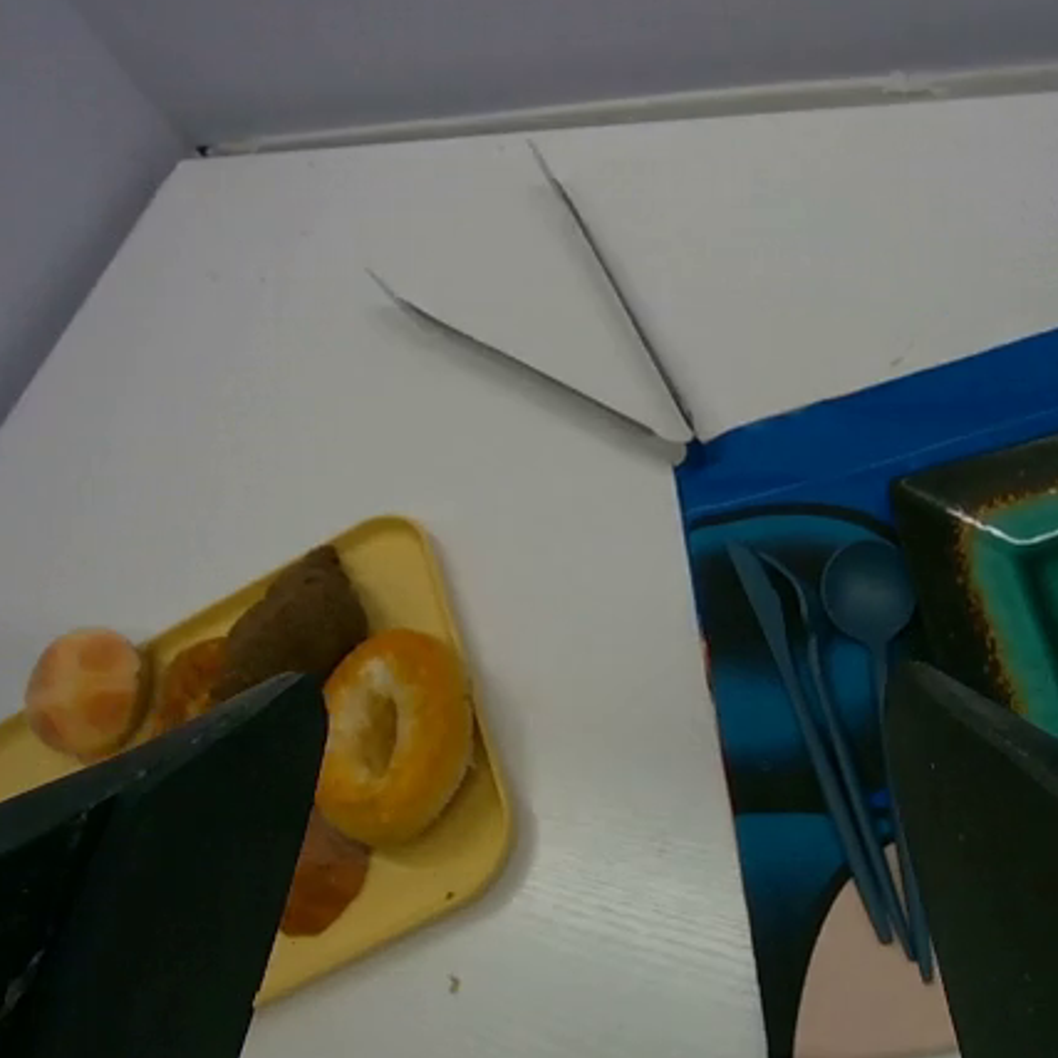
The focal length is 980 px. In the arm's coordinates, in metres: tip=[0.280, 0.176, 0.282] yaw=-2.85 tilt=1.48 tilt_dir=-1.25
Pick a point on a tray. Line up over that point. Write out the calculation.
Tray: at (424, 878)
Where the gripper would land: (867, 996)
Offset right in the image ≈ -0.183 m
Offset up in the image ≈ 0.060 m
Image right, in the arm's axes = (cos(yaw), sin(yaw)) = (cos(-2.85), sin(-2.85)) = (-0.958, -0.287)
Image up, in the arm's axes = (-sin(yaw), cos(yaw)) = (0.287, -0.958)
Move = offset right · image right + offset up · image up = -0.183 · (-0.958, -0.287) + 0.060 · (0.287, -0.958) = (0.193, -0.005) m
Goal = tip + move = (0.280, 0.176) + (0.193, -0.005) = (0.473, 0.171) m
Length of the move = √(0.193² + (-0.005)²) = 0.193 m
Lined up before the move (within 0.02 m)? 0.193 ≥ 0.02, so no
